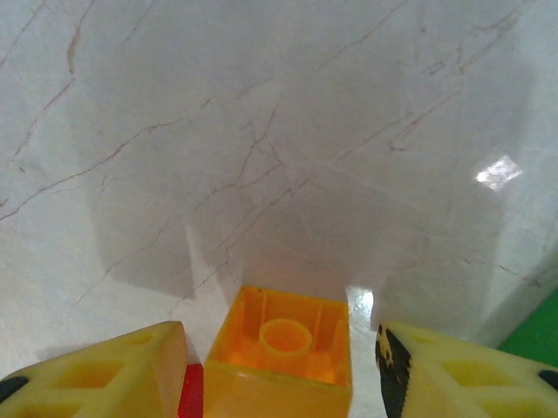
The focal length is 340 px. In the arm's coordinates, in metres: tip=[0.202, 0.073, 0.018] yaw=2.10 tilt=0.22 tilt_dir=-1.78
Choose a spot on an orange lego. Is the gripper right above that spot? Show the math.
Orange lego: at (277, 363)
Spot straight below the gripper: (280, 339)
Offset right in the picture ~ 0.002 m
Offset up in the picture ~ 0.003 m
Picture right, in the arm's axes = (cos(yaw), sin(yaw)) = (cos(2.10), sin(2.10)) = (-0.505, 0.863)
Picture up, in the arm's axes = (-sin(yaw), cos(yaw)) = (-0.863, -0.505)
Move = offset right * picture right + offset up * picture up = 0.002 * (-0.505, 0.863) + 0.003 * (-0.863, -0.505) = (-0.004, 0.000) m
Target = tip + move = (0.202, 0.073) + (-0.004, 0.000) = (0.198, 0.073) m
Length of the move = sqrt((-0.004)**2 + 0.000**2) = 0.004 m
Lined up (within 0.02 m)? 0.004 < 0.02, so yes
